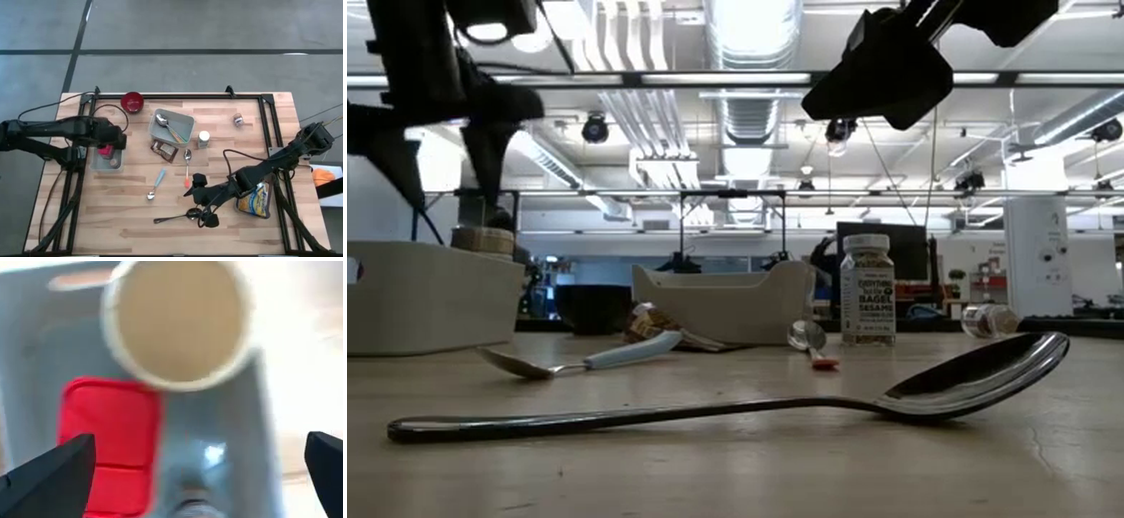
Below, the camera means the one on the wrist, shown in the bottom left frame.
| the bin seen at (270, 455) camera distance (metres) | 0.171 |
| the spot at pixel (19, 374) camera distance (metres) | 0.205 |
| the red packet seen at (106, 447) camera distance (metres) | 0.152 |
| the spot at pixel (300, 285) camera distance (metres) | 0.241 |
